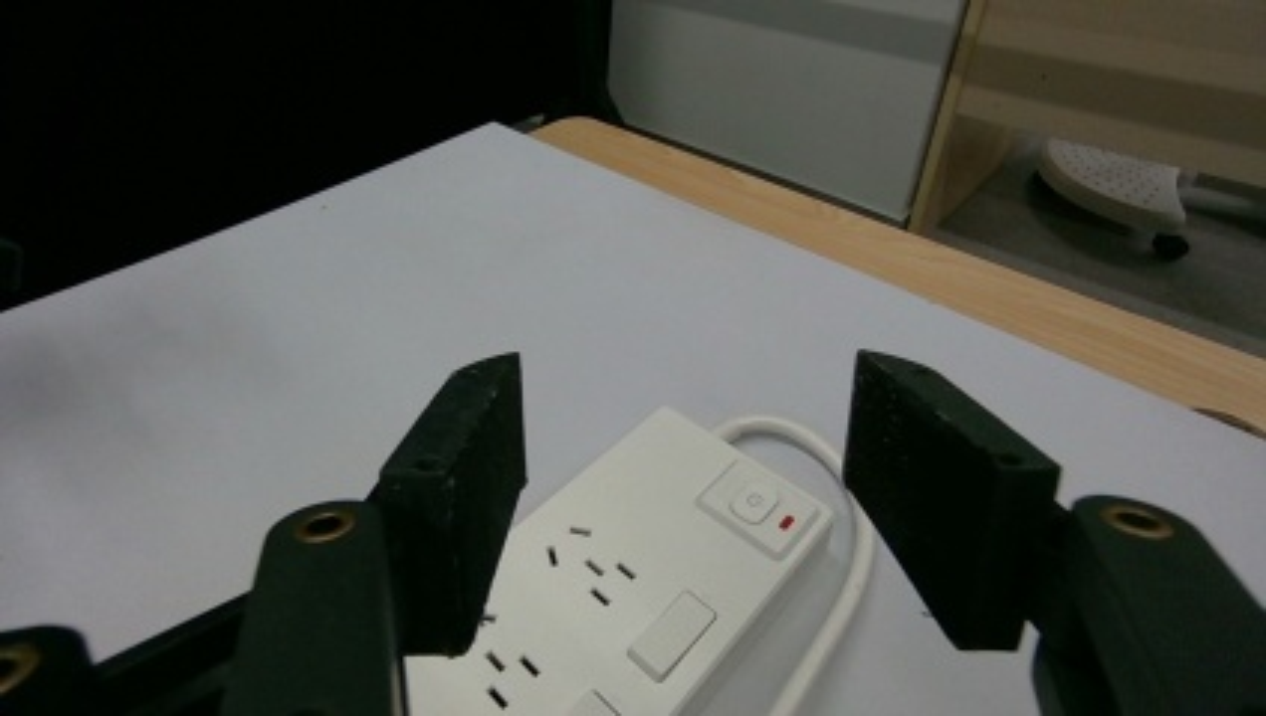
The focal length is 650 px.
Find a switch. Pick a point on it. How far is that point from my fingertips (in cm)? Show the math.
Where the fingertips would meet: at (683, 395), depth ≈ 11.2 cm
Switch: at (658, 648), depth ≈ 20.1 cm
Ahead = object depth − fingertip depth = 20.1 − 11.2 = 8.9 cm
Right of the fingertips ≈ -0.1 cm
Down from the fingertips ≈ 8.4 cm
Straight-line distance = √(ahead² + right² + down²) = √(8.9² + (-0.1)² + 8.4²) = 12.2 cm
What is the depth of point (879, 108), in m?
1.335
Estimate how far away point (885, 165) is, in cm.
139.7
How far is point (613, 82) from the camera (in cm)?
169.9
